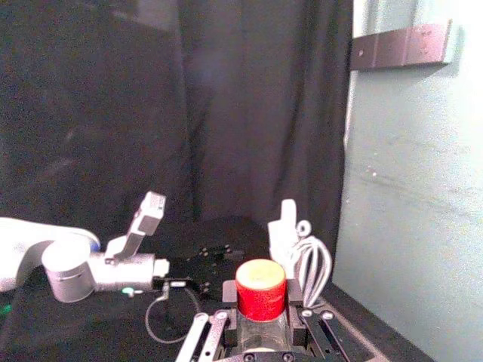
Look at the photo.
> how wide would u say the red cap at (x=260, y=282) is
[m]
0.025
